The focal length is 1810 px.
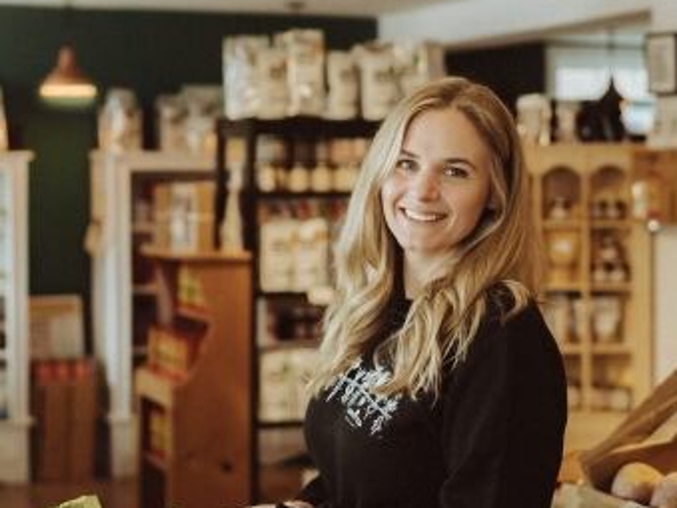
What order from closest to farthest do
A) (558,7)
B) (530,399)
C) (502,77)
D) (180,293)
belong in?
1. (530,399)
2. (180,293)
3. (558,7)
4. (502,77)

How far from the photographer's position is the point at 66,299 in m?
10.8

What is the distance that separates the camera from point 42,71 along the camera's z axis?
11.1 meters

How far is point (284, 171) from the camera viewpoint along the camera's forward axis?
24.4ft

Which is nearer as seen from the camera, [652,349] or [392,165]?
[392,165]

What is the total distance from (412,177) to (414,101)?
10 centimetres

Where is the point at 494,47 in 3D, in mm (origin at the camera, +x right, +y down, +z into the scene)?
(1082, -1434, 12576)

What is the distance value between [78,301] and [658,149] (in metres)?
4.01

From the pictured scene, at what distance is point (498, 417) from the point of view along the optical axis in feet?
7.17

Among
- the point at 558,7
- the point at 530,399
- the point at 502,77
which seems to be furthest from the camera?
the point at 502,77

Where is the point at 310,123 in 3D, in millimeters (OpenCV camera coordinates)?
(-113, -527, 7305)

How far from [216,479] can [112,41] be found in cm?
441

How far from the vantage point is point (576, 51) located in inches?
526

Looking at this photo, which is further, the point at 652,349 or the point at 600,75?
the point at 600,75

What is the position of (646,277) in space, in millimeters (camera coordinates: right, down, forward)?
(1451, 108, 8501)

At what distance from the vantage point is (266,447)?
35.4 ft

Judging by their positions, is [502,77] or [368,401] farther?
[502,77]

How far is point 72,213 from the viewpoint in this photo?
436 inches

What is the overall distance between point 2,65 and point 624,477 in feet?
26.5

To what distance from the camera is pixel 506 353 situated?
7.28 ft

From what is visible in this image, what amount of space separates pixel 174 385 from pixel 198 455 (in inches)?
12.3

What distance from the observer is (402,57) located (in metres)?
7.42

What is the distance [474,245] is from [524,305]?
126mm
